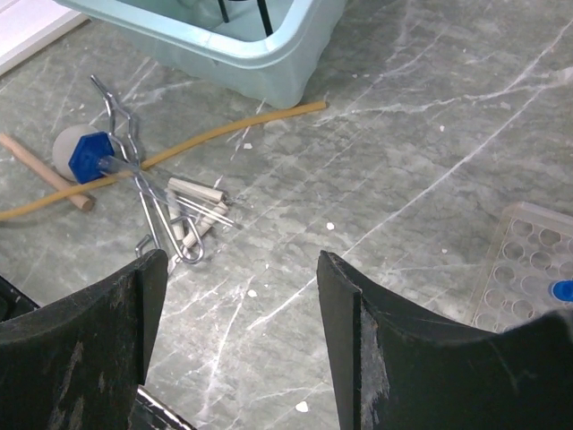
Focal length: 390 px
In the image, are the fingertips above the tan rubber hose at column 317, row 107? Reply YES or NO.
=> NO
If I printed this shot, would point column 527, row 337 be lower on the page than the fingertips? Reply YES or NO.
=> YES
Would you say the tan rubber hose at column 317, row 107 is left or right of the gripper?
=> right
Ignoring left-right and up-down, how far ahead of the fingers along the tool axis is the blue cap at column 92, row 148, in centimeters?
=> 21.1 cm
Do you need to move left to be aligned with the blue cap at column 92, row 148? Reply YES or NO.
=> YES
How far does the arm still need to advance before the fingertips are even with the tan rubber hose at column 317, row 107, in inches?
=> 9.2 in
